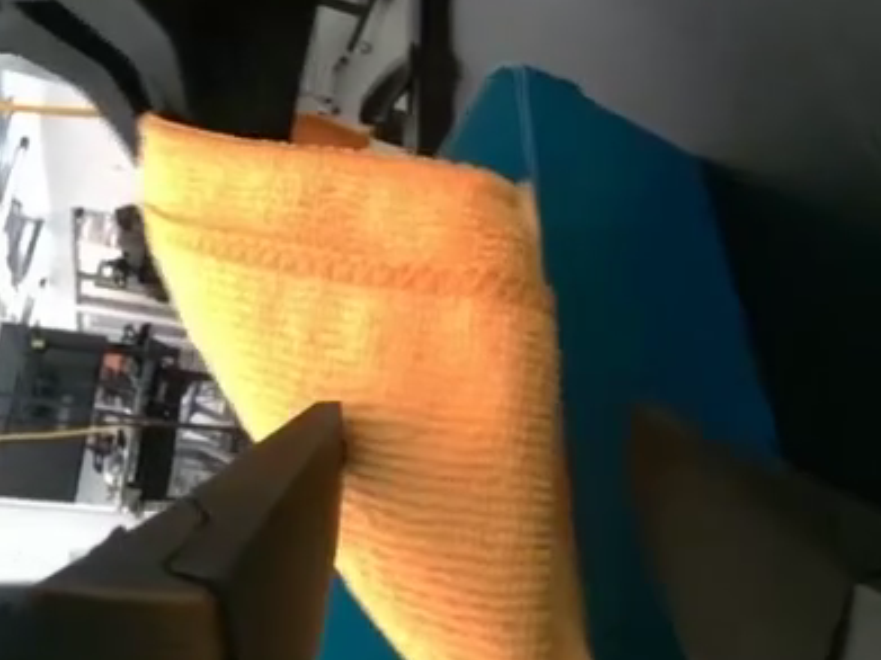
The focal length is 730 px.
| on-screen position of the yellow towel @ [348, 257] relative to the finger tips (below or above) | above |
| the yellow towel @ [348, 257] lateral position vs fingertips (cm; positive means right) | -2 |
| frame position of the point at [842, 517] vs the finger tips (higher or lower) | lower |
